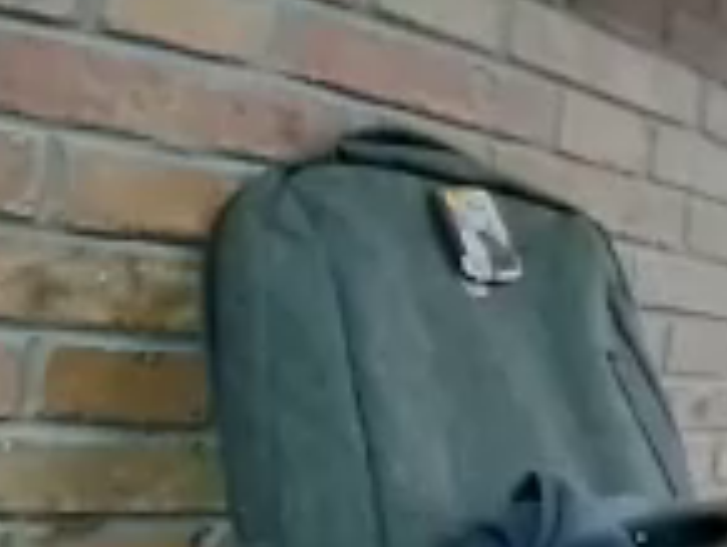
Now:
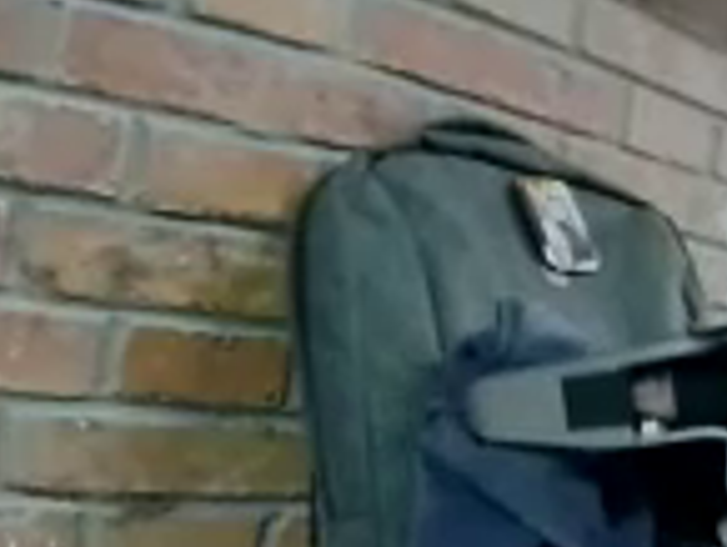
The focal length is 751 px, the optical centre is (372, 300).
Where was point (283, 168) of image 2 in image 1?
[201, 182]
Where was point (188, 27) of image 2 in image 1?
[102, 44]
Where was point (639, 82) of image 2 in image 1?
[569, 86]
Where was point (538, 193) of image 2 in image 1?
[459, 203]
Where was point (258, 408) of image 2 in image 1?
[183, 425]
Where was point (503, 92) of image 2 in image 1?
[427, 99]
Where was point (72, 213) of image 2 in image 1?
out of view
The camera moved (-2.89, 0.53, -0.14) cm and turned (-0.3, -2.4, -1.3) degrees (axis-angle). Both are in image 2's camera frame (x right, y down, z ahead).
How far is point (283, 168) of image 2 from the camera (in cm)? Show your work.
Match in image 1: (201, 182)
Lens distortion: small
Without the rotation = (201, 182) rotated by (0.3, 2.4, 1.3) degrees = (236, 176)
Parallax in x = 236 - 283 = -47 px
Pixels from centre = 236 - 372 = -136 px
Depth = (focal length * move right - pixels from centre * move ahead) / parallax = (751 * (-2.89) - (-136) * (-0.14)) / (-47) = (-2170.39 - 19.04) / (-47) = -2189.43 / (-47) = 46.6 cm
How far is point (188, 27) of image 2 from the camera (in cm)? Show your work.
Match in image 1: (102, 44)
Lens distortion: too large to triangulate
Depth ~ 42.6 cm
